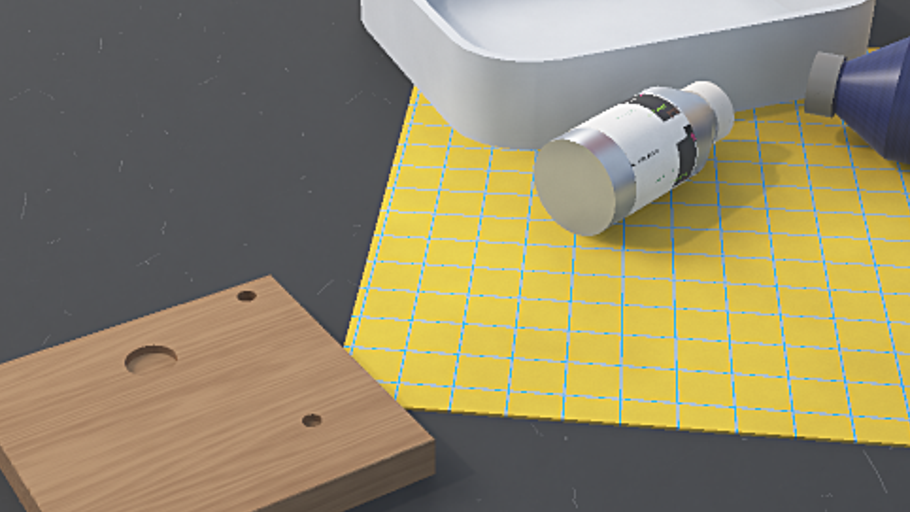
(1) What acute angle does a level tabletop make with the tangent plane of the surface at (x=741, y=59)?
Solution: 90 degrees.
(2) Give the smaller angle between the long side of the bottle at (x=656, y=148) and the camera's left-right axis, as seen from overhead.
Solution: 47 degrees.
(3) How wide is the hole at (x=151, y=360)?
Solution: 2.0 cm.
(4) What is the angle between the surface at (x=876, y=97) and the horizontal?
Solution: 71 degrees.
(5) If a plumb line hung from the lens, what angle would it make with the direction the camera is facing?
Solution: 57 degrees.
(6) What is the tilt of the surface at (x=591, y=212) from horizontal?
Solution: 90 degrees.
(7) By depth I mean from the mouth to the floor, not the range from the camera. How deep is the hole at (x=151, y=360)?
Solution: 0.4 cm.
